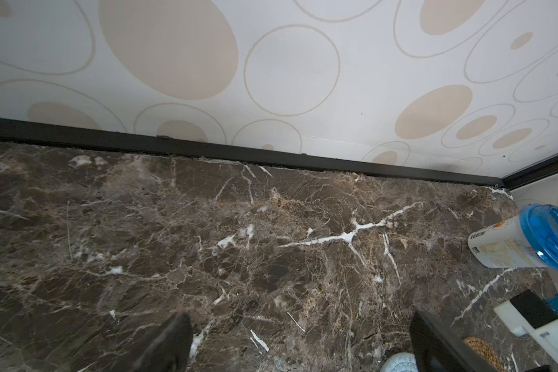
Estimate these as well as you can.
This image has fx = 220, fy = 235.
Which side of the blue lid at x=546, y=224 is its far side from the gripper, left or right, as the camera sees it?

Right

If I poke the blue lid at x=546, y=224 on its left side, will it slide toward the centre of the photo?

No

